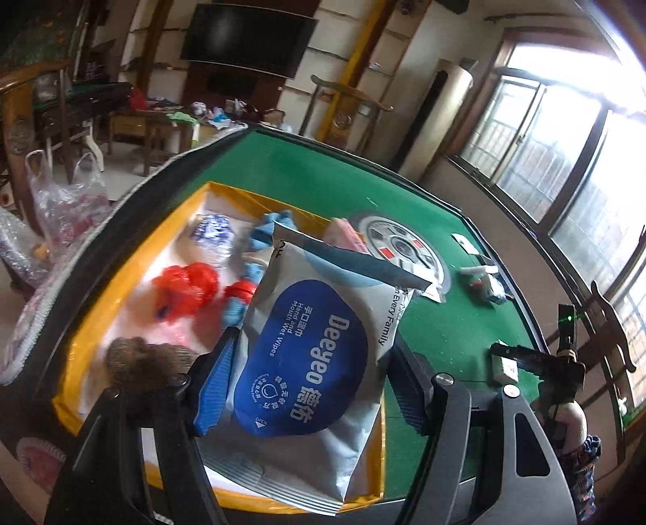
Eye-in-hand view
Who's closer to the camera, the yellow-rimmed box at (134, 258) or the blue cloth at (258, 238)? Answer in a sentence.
The yellow-rimmed box sits closer.
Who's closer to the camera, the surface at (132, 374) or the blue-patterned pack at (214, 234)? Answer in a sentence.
The surface at (132, 374) sits closer.
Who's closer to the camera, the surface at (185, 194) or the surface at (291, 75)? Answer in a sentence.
The surface at (185, 194) sits closer.
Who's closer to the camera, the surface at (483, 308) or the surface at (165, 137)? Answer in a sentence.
The surface at (483, 308) sits closer.
